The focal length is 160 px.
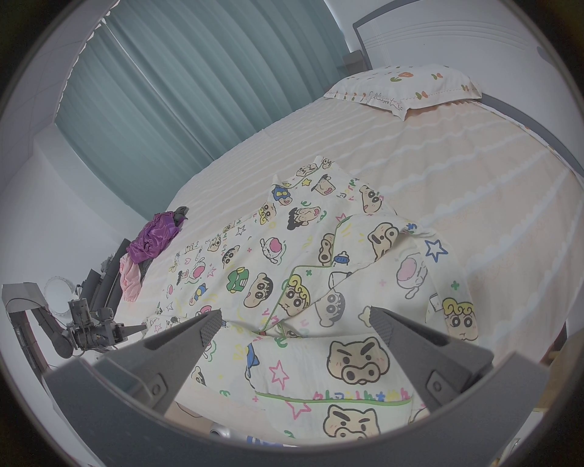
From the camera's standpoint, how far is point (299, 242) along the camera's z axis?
23.0cm

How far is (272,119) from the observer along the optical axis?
1242mm

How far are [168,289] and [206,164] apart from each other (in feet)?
5.05

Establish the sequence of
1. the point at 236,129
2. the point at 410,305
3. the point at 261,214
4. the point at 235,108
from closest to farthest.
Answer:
the point at 410,305
the point at 261,214
the point at 235,108
the point at 236,129

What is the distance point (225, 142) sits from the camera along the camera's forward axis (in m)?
1.34

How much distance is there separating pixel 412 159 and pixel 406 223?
17.2cm

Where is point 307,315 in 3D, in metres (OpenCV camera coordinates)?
(0.018, 0.093, 0.168)

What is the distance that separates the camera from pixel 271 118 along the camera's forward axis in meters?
1.23

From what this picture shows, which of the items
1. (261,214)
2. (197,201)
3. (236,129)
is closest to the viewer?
(261,214)

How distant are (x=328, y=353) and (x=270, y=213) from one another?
246 millimetres

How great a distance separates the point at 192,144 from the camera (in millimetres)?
1285

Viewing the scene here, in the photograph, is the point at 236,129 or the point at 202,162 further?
the point at 202,162

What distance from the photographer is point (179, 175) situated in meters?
1.50

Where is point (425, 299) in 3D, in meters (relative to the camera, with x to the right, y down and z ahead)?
(0.129, 0.063, 0.117)

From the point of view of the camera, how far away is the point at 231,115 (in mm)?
1164

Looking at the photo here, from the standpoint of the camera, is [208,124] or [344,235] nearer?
[344,235]

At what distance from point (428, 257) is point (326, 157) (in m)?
0.30

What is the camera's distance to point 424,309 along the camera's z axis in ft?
0.37

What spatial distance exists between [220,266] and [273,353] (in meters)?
0.21

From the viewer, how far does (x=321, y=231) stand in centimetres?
21.1

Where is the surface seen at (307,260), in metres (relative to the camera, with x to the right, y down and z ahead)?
(0.019, 0.033, 0.196)

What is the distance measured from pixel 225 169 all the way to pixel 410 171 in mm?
841

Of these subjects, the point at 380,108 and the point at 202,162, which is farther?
the point at 202,162
